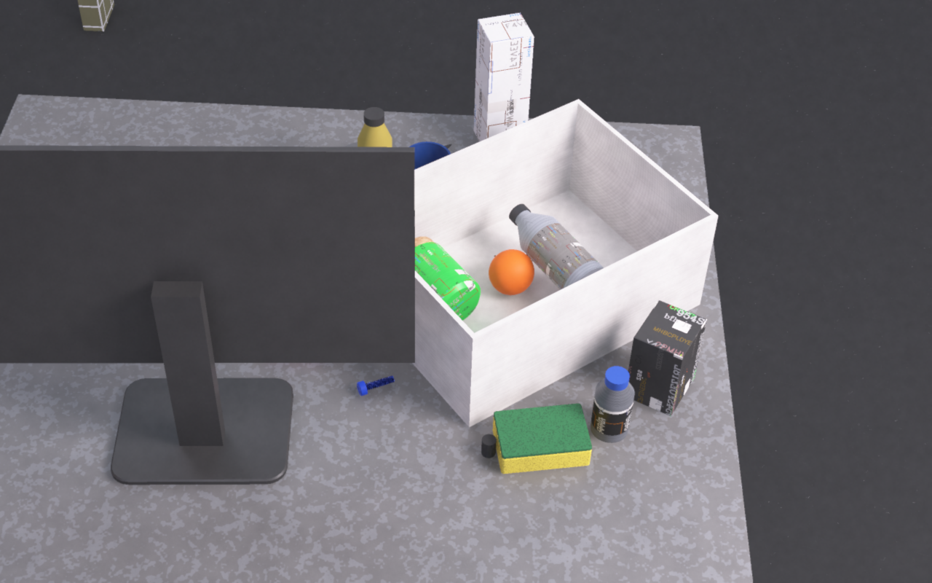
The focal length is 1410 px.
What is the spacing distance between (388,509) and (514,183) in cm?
56.4

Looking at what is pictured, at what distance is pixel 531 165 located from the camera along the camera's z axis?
81.12 inches

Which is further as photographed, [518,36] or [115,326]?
[518,36]

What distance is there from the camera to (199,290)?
1.598 metres

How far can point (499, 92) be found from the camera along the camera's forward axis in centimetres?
213.1

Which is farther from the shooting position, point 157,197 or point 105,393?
point 105,393

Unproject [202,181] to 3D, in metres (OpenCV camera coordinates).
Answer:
(-0.282, -0.118, 1.502)

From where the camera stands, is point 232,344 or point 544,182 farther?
point 544,182

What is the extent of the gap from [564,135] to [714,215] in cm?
29.6

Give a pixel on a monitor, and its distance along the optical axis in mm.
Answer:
(206, 285), 1614 mm

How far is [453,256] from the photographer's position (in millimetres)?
2044

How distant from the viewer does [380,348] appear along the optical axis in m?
1.698

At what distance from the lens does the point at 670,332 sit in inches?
70.63

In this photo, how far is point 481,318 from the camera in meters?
1.960

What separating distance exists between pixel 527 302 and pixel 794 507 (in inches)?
33.85

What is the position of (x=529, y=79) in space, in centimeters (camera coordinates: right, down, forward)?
(9.6, -32.1, 212.9)

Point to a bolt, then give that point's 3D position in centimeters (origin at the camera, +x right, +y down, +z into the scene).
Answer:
[373, 385], at (-12.3, 12.4, 185.6)

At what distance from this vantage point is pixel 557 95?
3400mm

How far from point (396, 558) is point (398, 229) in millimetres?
407
